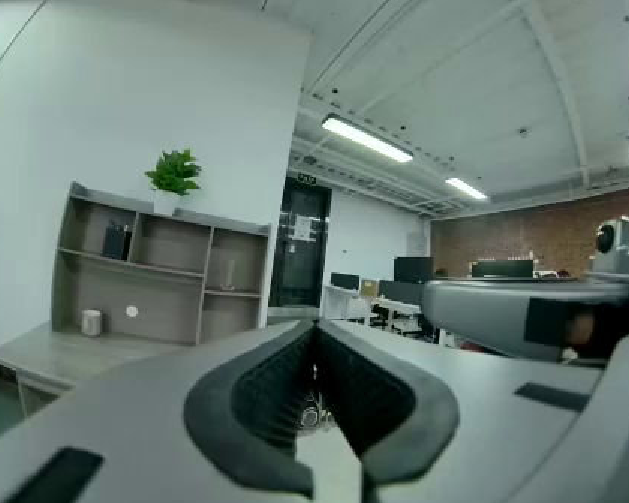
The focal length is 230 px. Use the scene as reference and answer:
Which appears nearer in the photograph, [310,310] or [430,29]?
[430,29]

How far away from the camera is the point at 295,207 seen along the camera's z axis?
4231mm

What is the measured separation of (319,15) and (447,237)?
5.538 metres

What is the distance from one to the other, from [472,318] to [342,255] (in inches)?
177.07

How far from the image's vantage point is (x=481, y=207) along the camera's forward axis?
4.467 metres

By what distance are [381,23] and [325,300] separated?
418.1 cm

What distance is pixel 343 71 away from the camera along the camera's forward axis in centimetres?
166.8

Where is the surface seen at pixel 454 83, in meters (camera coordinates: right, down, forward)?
(1.347, -1.542, 1.552)

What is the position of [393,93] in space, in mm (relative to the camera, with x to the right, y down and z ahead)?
(814, -1584, 1870)

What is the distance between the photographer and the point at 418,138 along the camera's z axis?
102.84 inches

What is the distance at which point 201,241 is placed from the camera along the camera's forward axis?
0.988 metres

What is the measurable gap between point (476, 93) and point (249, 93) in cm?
218.8

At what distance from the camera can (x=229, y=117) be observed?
1.015 metres

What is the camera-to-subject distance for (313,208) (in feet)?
14.449

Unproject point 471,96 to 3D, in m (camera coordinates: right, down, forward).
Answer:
(1.611, -1.509, 1.666)

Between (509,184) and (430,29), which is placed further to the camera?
(509,184)

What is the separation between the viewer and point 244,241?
1.088 meters

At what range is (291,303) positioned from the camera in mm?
4203

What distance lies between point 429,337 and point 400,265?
4.471 ft

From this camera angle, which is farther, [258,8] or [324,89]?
[324,89]

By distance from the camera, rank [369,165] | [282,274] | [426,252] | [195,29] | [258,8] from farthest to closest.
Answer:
[426,252] → [282,274] → [369,165] → [258,8] → [195,29]

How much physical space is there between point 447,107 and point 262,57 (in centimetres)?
199.1

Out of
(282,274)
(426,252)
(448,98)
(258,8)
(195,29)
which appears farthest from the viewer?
(426,252)
